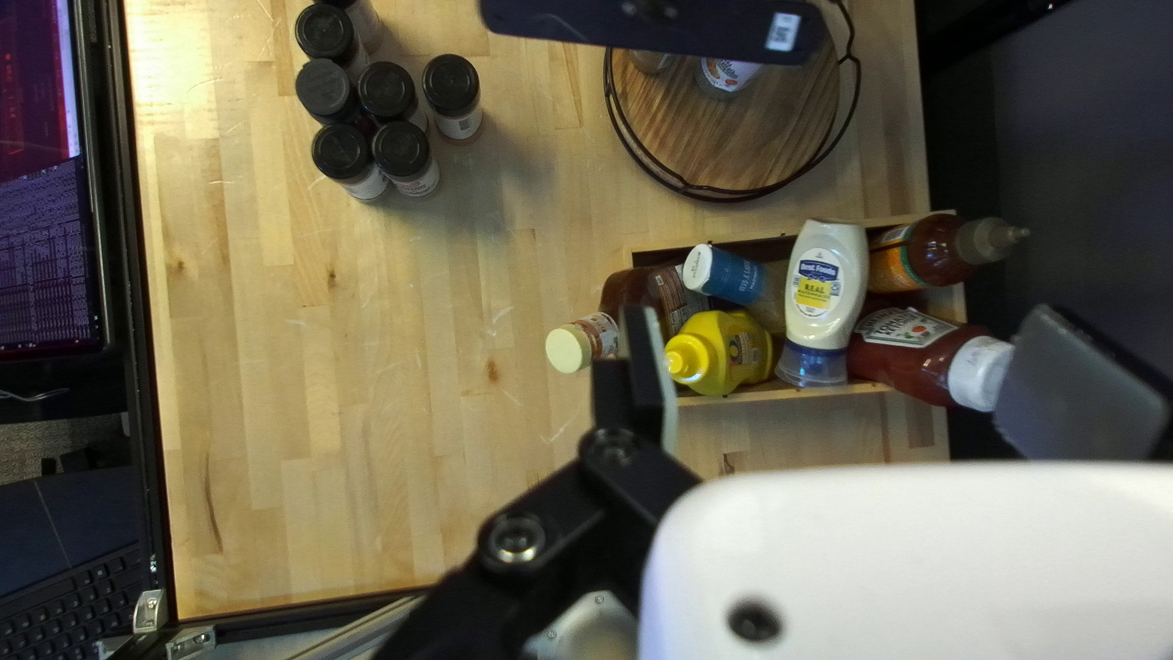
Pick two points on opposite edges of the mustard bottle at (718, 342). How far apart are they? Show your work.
Physical size ≈ 7.0 cm
Edges: (718, 310), (720, 394)
Size in pixels = √((720 - 718)² + (394 - 310)²) = 84 px
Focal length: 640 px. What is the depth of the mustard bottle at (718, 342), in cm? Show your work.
Distance = focal length · physical size / size in pixels = 640 · 7.0 / 84 = 53.3 cm
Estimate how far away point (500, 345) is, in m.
0.619
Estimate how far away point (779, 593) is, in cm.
7.4
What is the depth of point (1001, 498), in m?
0.085
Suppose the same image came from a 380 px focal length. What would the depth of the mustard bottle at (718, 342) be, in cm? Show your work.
Distance = focal length · physical size / size in pixels = 380 · 7.0 / 84 = 31.7 cm
